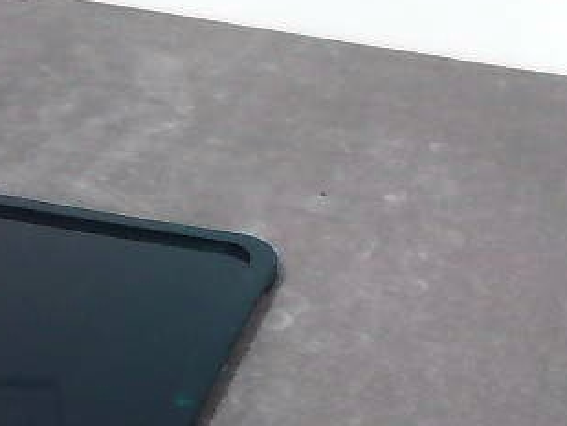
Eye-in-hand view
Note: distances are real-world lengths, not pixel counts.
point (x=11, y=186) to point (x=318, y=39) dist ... 13.3 inches.
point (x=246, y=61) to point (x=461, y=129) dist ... 7.1 inches.
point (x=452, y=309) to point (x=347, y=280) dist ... 2.0 inches.
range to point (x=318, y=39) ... 28.0 inches.
